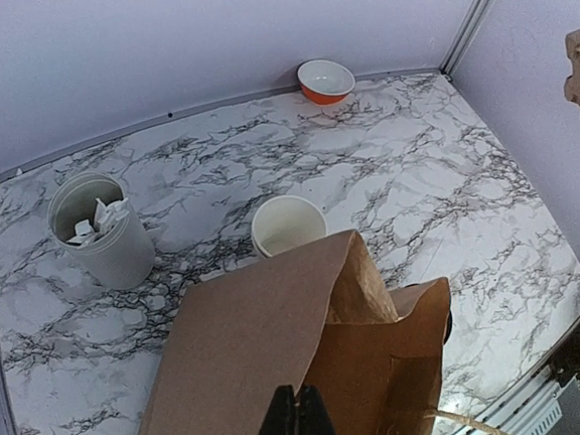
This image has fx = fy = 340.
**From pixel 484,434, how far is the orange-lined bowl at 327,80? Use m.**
0.731 m

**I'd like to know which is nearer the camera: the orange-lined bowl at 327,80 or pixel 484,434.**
pixel 484,434

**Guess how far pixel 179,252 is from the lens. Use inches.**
19.6 in

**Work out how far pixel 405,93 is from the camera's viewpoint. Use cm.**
74.8 cm

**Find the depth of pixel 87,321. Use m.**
0.426 m

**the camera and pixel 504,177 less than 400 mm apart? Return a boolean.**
false

